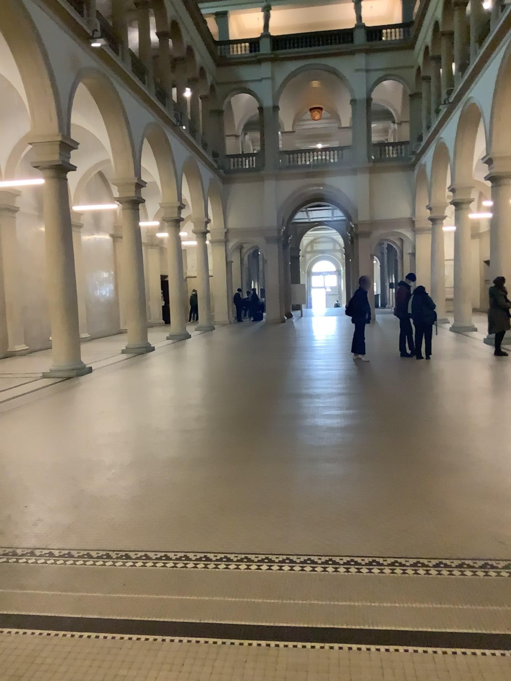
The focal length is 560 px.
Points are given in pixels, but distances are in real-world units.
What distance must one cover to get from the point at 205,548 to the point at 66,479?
1.77 meters

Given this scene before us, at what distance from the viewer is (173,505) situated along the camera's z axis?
4152 mm

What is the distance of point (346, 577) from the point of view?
3.03 meters

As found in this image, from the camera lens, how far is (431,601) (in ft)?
9.14

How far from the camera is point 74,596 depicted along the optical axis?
9.72ft

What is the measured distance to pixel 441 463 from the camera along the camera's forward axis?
4781 mm

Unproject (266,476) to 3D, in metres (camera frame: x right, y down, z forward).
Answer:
(0.10, 1.19, 4.68)

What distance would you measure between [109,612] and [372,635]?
129 centimetres

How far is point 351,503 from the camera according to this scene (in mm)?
4074

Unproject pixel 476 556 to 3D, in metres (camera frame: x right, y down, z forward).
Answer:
(1.27, 1.28, 3.22)

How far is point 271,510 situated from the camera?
3994 millimetres

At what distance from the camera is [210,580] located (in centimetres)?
308

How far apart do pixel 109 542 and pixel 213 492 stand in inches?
40.2

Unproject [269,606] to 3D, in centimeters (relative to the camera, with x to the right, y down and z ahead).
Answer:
(7, 135, 279)

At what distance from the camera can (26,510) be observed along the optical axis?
4109 millimetres
